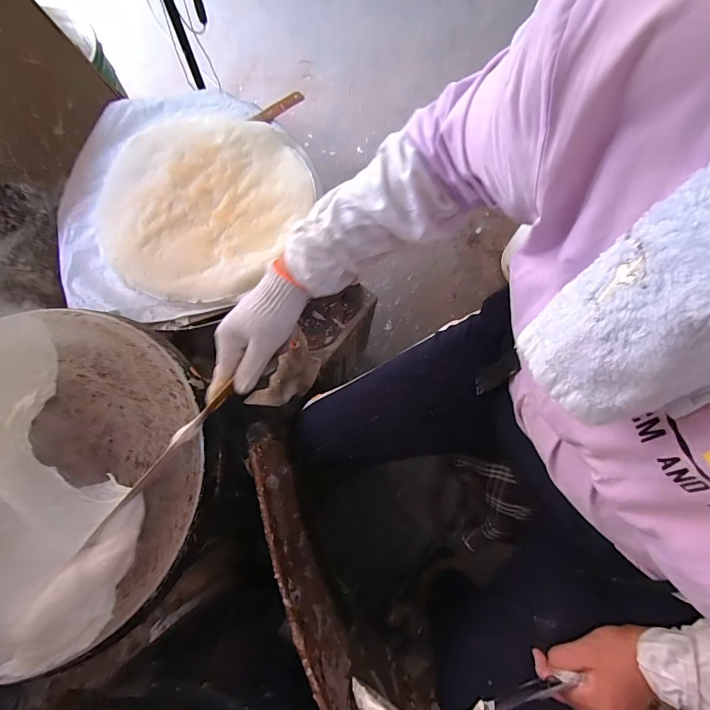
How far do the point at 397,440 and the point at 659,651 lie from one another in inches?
13.03

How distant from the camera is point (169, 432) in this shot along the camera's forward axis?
44.8 cm

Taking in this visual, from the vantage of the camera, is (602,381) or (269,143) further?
(269,143)

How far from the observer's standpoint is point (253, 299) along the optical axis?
1.335ft

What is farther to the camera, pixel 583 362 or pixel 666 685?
pixel 666 685

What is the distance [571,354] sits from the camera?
218mm

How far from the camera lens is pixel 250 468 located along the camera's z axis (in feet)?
1.69

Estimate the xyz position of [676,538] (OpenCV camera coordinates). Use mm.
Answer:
(207, 118, 251)

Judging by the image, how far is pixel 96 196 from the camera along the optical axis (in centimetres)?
72.1

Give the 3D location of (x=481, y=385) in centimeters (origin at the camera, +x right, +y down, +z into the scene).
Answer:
(15.2, 3.7, 46.9)

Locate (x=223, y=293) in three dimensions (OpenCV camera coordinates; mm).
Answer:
(-222, -104, 658)

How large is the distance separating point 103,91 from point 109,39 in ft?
3.16

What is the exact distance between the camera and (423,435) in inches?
20.95

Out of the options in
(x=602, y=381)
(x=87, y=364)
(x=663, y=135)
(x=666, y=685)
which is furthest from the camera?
(x=87, y=364)

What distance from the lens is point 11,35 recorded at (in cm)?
74.2

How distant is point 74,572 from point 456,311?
1087 millimetres

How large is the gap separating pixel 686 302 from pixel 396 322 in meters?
1.04

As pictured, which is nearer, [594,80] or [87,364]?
[594,80]

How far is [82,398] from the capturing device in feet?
1.49

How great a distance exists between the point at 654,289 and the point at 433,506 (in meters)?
1.01

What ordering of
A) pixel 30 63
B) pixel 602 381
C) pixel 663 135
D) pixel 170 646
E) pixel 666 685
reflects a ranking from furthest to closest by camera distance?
pixel 30 63 → pixel 170 646 → pixel 666 685 → pixel 602 381 → pixel 663 135

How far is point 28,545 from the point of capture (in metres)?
0.40

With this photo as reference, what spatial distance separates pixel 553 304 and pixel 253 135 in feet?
2.30
